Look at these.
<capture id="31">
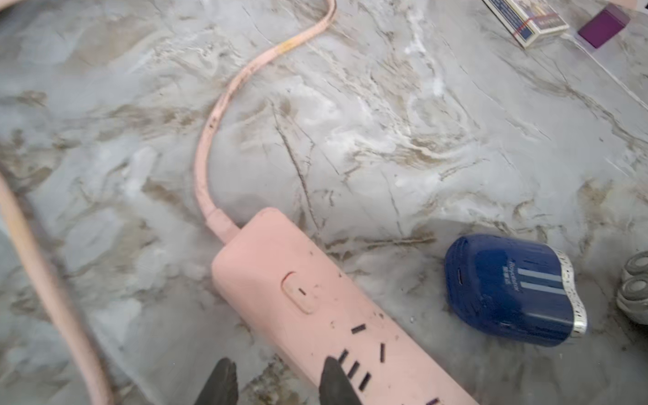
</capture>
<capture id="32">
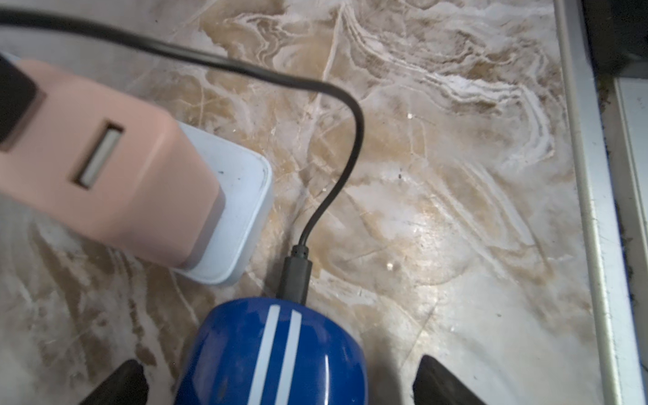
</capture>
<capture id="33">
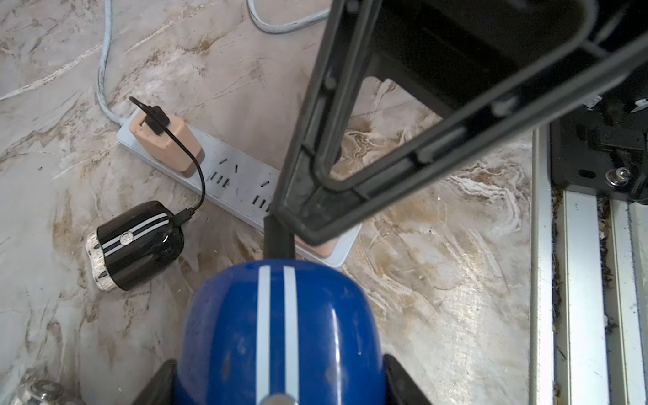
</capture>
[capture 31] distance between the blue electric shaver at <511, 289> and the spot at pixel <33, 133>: 26.3 centimetres.
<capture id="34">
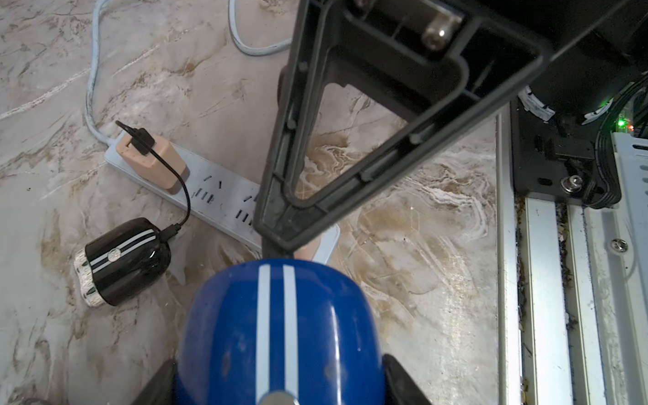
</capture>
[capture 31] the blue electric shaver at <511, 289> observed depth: 17.8 centimetres.
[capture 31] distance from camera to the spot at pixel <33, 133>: 14.1 centimetres.
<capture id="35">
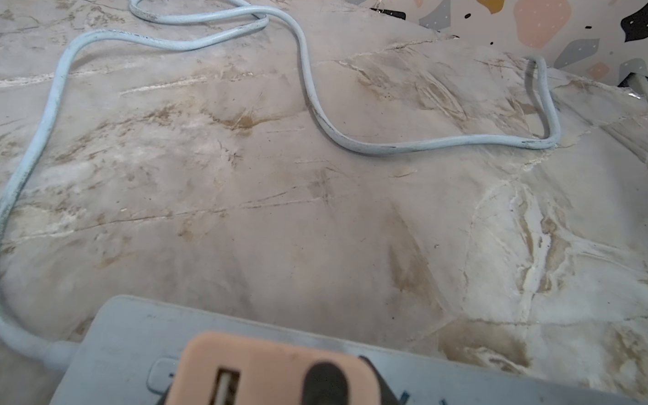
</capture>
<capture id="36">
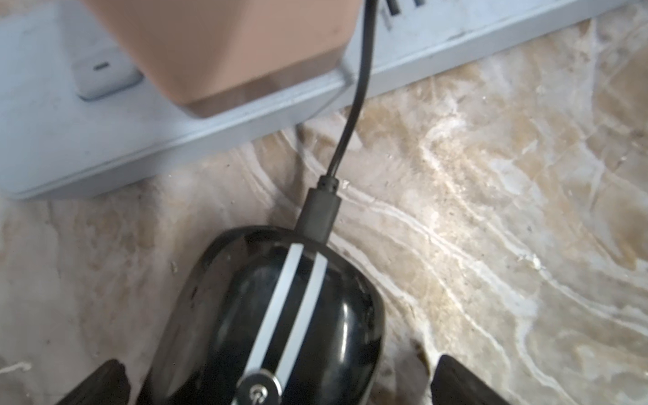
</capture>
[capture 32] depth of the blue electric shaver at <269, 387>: 7.5 centimetres.
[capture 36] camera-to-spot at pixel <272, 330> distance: 6.7 centimetres.
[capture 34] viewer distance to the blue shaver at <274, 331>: 7.4 centimetres.
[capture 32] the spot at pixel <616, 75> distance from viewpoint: 15.6 centimetres.
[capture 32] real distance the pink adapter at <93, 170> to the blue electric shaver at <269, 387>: 6.1 centimetres.
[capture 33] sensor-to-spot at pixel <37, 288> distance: 23.1 centimetres.
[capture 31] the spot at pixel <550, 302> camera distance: 18.2 centimetres.
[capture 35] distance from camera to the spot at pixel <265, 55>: 28.3 centimetres.
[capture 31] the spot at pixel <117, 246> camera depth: 13.7 centimetres.
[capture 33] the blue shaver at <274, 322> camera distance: 7.3 centimetres.
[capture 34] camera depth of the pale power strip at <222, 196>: 24.9 centimetres.
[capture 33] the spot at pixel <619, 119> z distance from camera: 27.7 centimetres.
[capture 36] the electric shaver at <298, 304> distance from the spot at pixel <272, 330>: 0.8 centimetres.
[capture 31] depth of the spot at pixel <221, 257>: 12.8 centimetres.
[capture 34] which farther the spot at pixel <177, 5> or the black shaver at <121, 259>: The spot at pixel <177, 5>.
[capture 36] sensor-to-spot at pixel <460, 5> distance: 8.0 centimetres.
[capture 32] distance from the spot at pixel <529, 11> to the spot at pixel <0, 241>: 25.6 centimetres.
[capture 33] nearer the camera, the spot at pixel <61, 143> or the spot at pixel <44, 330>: The spot at pixel <44, 330>.
